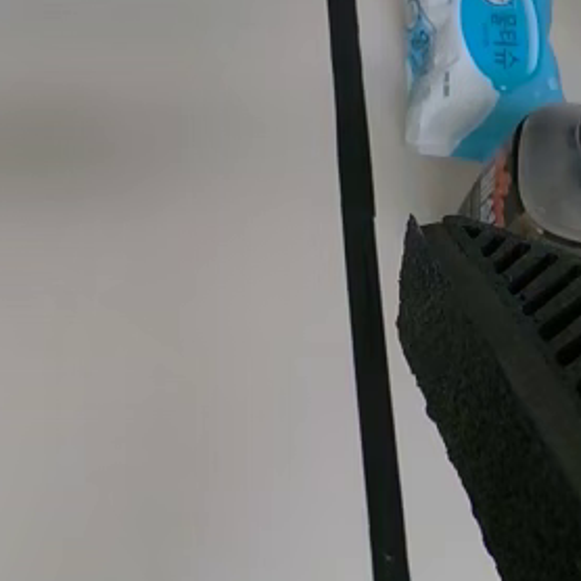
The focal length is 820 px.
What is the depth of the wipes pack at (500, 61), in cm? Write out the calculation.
Physical span ~ 8.8 cm
Edge pixels: (404, 61), (556, 61)
Apparent span = 556 - 404 = 152 px
Distance from the camera = focal length * physical span / apparent span = 820 * 8.8 / 152 = 47.5 cm
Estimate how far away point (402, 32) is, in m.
0.53
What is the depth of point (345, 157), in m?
0.49
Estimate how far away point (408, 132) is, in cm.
47.8
